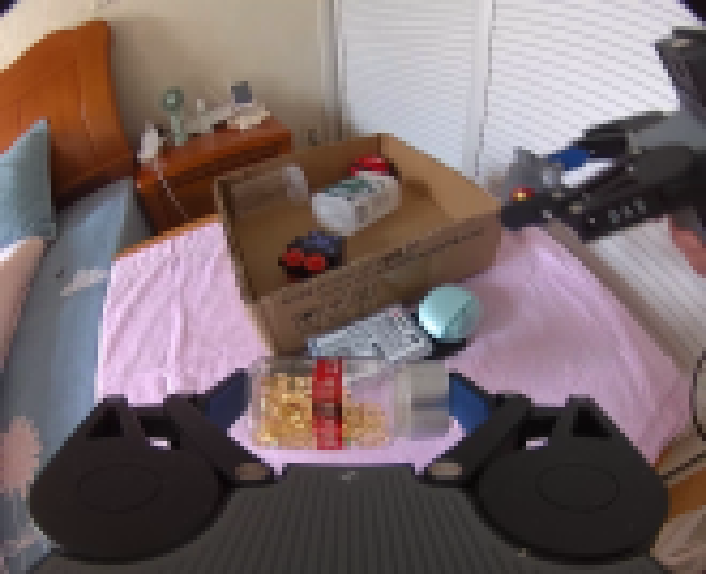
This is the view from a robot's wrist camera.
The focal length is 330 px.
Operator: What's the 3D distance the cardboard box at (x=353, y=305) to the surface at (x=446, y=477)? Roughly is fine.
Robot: 214 mm
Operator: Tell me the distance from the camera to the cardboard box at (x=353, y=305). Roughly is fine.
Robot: 269 mm
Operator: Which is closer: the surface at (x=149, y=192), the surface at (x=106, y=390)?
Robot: the surface at (x=106, y=390)
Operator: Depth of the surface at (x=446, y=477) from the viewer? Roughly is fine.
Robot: 57 mm
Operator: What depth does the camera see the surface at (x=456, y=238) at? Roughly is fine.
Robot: 273 mm
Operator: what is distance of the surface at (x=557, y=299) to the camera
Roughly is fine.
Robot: 304 mm
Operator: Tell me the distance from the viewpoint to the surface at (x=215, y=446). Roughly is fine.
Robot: 67 mm
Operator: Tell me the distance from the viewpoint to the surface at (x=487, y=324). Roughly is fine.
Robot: 291 mm
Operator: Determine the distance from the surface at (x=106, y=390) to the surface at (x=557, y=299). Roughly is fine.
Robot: 482 mm
